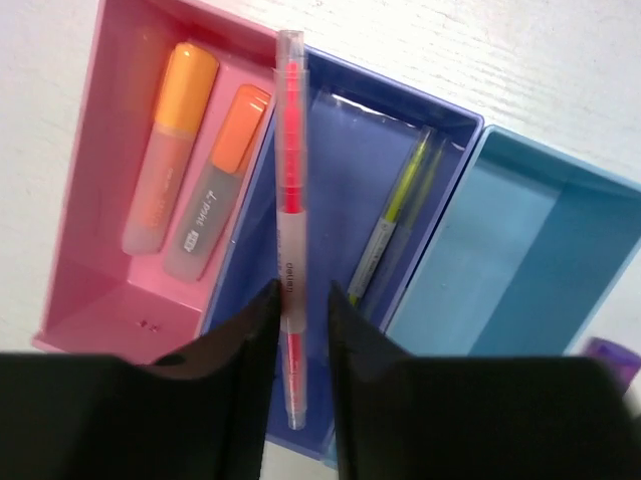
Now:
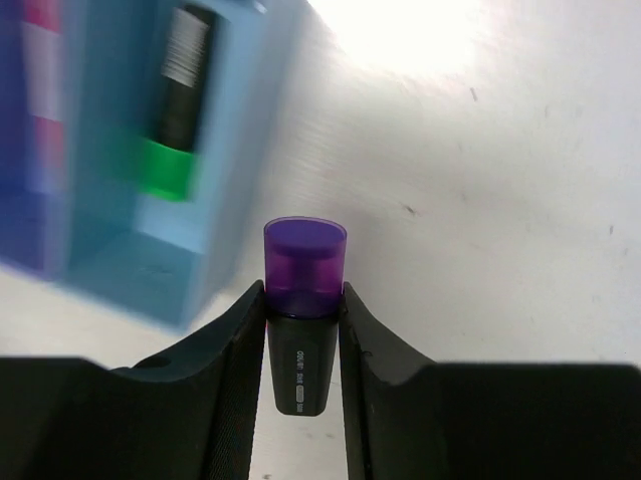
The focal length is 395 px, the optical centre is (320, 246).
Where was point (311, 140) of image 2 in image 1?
hidden
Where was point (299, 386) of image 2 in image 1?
moved
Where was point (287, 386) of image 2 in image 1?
moved
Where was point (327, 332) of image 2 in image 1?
moved
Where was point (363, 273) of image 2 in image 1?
hidden
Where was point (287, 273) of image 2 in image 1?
moved
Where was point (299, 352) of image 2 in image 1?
moved
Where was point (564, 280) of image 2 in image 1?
out of view
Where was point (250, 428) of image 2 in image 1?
on the gripper
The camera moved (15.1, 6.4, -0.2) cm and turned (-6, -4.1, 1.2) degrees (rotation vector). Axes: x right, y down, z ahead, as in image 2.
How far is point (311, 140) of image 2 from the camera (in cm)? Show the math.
Same point in image 1: hidden, so can't triangulate
Estimated depth ≈ 22.4 cm
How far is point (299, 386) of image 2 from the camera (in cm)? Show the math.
Same point in image 1: it moved, so can't triangulate
Estimated depth ≈ 16.1 cm
